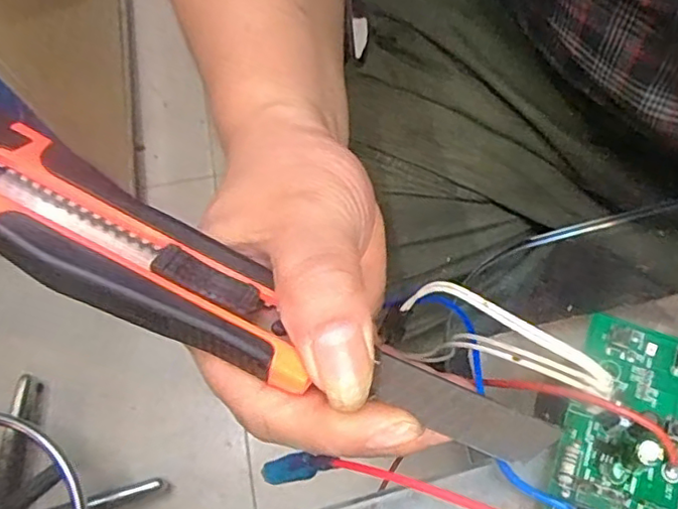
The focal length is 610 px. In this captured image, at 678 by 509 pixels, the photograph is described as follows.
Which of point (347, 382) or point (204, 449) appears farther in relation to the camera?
point (204, 449)

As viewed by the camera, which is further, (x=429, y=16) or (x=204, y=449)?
(x=204, y=449)

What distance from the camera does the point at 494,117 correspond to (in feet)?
1.479

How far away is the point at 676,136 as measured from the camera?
33.1cm

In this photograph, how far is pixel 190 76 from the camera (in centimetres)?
140.9

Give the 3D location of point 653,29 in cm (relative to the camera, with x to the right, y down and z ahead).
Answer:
(15.8, -11.0, 30.2)

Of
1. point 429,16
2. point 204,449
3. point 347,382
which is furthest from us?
point 204,449

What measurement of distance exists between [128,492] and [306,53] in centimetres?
86.2

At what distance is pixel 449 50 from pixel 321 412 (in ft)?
1.119

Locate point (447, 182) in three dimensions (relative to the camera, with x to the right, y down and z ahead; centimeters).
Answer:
(8.5, -5.2, 46.6)

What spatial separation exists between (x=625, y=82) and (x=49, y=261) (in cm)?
30.0

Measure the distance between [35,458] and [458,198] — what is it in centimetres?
85.1

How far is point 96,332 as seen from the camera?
1.130 metres

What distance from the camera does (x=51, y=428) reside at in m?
1.045

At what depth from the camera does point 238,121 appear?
0.862 feet

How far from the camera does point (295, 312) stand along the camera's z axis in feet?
0.562

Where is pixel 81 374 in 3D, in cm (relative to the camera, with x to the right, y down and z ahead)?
(-43.2, 21.2, 109.4)

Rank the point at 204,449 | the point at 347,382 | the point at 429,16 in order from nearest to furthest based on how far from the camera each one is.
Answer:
the point at 347,382, the point at 429,16, the point at 204,449

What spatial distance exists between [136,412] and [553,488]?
99.2 cm

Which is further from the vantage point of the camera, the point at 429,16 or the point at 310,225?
the point at 429,16

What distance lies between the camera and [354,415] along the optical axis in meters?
0.168

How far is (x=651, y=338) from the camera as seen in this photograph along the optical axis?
183 mm

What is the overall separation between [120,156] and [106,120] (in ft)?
0.203
